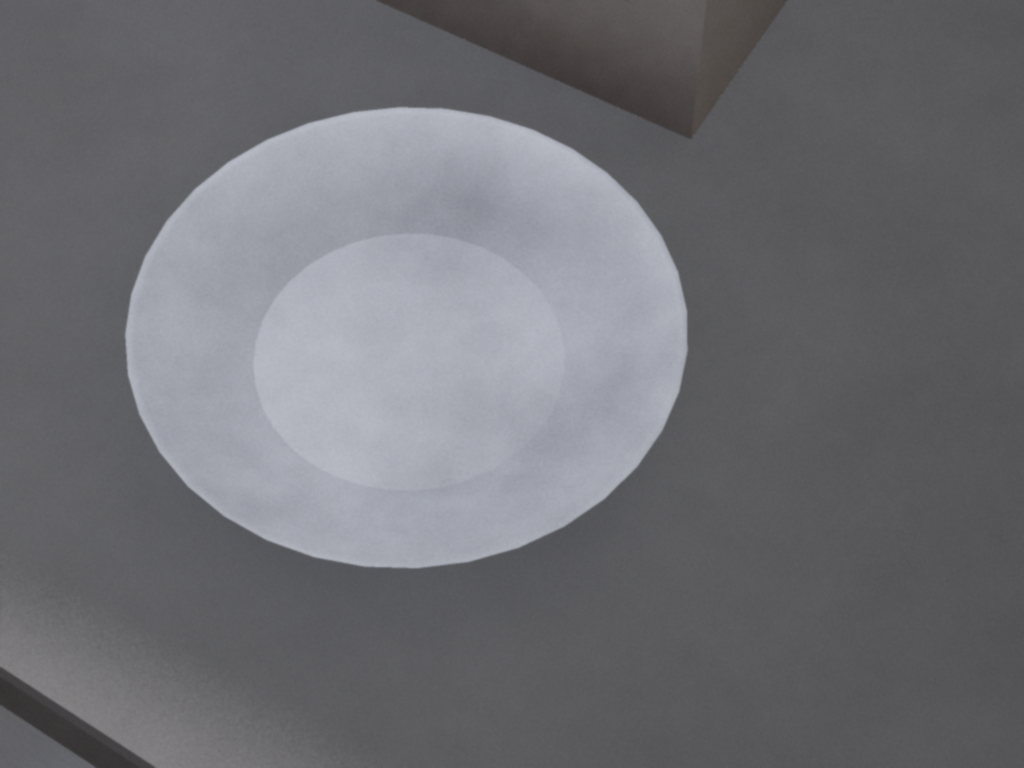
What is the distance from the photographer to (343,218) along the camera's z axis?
0.78 m

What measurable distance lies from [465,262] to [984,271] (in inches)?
6.80

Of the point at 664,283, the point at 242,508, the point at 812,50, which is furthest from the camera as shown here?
the point at 812,50

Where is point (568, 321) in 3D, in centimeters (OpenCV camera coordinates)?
(1.8, -2.0, 76.0)

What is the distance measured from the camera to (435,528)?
2.317ft

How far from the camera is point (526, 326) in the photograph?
29.94 inches

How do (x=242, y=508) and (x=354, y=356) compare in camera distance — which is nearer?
(x=242, y=508)

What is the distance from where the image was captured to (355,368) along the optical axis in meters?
0.75

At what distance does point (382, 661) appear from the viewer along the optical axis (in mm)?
697

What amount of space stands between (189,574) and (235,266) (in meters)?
0.11

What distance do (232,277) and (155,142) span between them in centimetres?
7.3

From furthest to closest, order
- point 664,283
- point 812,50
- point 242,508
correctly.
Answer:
point 812,50, point 664,283, point 242,508

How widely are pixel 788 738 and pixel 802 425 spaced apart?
109 mm

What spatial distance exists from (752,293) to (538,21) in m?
0.12

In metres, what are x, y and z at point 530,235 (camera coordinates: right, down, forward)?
(0.006, -0.049, 0.775)

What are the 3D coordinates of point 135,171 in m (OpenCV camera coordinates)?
(-0.128, -0.073, 0.800)

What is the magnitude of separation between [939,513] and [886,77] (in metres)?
0.18

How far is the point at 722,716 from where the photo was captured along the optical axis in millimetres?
688

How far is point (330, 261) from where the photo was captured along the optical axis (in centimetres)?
77.4

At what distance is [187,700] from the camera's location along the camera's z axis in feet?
2.26

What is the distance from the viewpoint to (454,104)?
2.682ft

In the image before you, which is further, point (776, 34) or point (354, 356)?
point (776, 34)

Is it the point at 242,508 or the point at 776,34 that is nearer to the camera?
the point at 242,508
